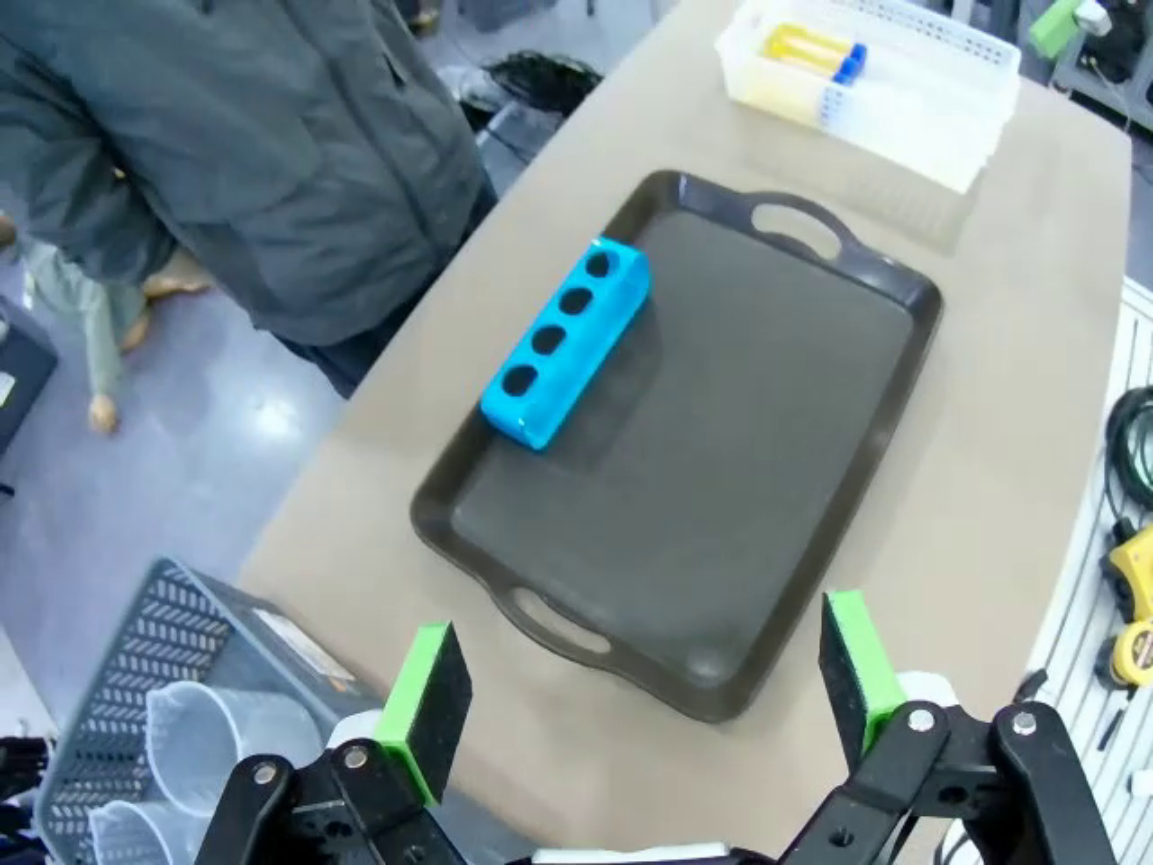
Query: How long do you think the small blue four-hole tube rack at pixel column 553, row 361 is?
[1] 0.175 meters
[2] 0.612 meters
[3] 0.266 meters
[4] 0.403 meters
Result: [1]
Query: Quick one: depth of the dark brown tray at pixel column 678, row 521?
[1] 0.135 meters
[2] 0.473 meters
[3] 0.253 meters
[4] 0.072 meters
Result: [2]
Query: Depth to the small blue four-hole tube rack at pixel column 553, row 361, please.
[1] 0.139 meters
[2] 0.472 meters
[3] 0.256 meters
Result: [2]
